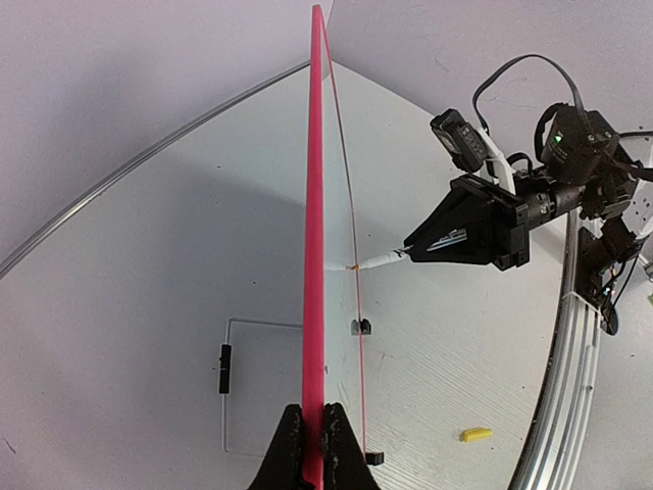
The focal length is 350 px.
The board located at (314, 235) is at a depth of 10.9 cm.
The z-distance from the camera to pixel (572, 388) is 40.7 cm.
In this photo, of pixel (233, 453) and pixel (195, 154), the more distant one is pixel (195, 154).
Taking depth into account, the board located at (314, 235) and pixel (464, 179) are 26.3 cm apart.
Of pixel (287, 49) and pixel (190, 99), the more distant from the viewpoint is pixel (287, 49).
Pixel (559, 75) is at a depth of 53.7 cm.
